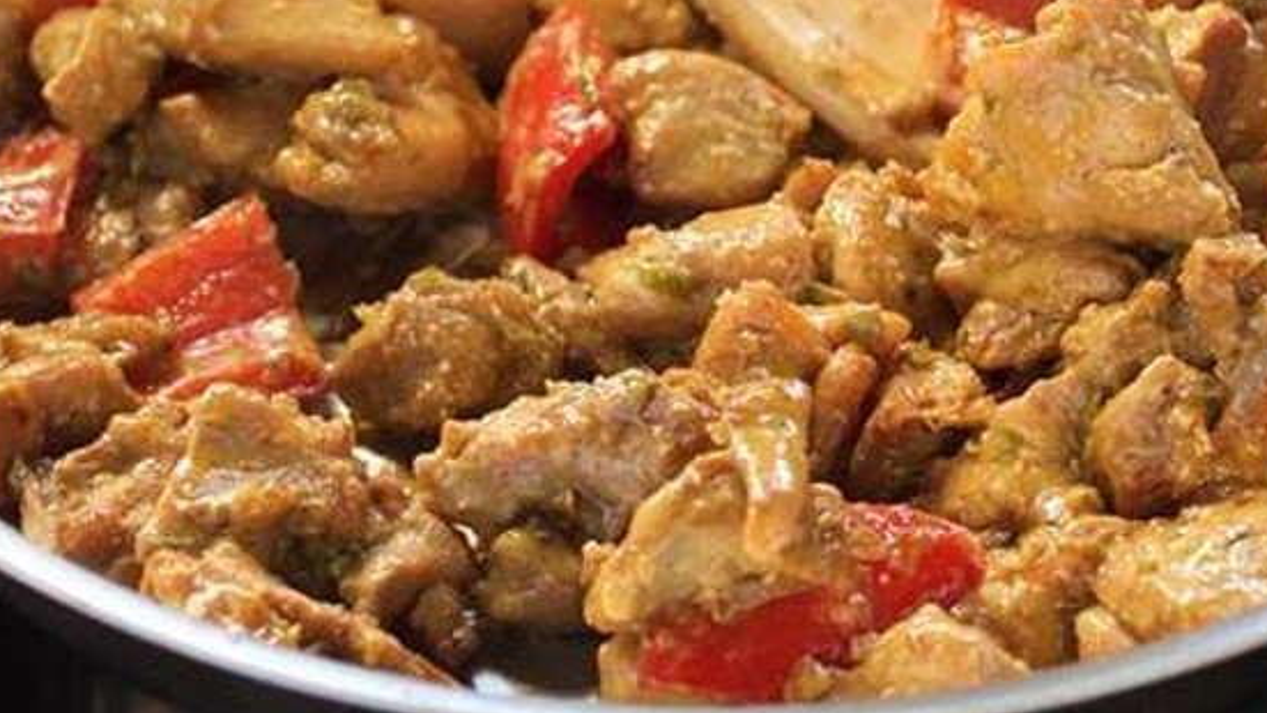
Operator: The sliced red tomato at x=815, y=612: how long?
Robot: ~1.8 in
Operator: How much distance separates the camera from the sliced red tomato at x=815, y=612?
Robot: ~30.0 in
